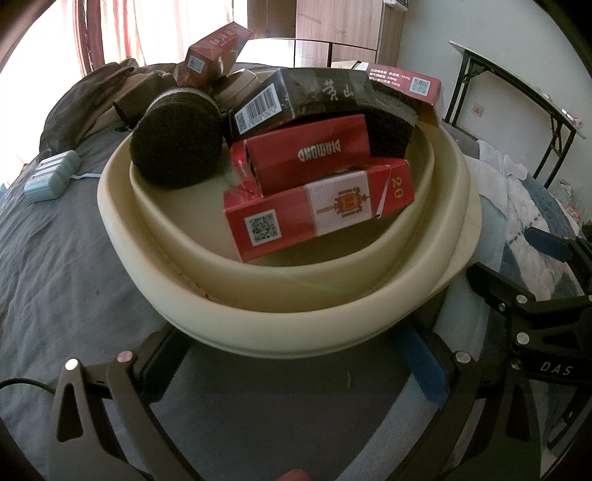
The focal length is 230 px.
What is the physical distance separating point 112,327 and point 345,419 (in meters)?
0.14

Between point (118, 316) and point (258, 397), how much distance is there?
0.10 metres

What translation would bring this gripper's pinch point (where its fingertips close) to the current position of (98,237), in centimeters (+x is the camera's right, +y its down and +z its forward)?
(-16.5, -3.7, 1.0)

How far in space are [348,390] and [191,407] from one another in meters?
0.08

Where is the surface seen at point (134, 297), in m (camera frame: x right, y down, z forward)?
(-0.101, 0.036, 0.115)

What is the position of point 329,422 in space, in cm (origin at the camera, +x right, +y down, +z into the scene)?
(1.7, 8.7, 8.2)

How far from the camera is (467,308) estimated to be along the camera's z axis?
0.11m

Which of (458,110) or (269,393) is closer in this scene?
(269,393)

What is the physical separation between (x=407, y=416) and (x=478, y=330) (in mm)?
71

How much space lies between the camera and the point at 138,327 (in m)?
0.10

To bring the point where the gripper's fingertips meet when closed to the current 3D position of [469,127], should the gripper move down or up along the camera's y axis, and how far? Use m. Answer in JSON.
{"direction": "up", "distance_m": 0.939}

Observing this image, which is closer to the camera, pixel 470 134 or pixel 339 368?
pixel 339 368

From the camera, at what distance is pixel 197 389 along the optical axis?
0.291 feet

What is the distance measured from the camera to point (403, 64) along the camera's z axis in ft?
4.15

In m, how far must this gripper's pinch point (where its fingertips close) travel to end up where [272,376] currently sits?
0.05

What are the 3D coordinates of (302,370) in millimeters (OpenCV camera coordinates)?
(5, 64, 98)

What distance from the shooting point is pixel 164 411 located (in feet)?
0.26

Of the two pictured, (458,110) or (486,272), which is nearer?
(486,272)

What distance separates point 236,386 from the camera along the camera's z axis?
9.2 cm

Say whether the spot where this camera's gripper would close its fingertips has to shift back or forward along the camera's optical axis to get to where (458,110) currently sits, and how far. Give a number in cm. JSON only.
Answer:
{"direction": "forward", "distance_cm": 107.9}

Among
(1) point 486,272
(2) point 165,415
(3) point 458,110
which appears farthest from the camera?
(3) point 458,110

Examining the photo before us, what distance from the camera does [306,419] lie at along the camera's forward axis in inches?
3.27

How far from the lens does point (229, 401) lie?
87 millimetres

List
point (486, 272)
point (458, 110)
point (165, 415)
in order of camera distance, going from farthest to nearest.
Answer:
point (458, 110)
point (486, 272)
point (165, 415)

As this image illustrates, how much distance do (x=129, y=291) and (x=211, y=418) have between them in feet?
0.30

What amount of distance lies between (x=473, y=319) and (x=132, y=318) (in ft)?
0.70

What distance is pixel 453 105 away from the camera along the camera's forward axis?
1.22 metres
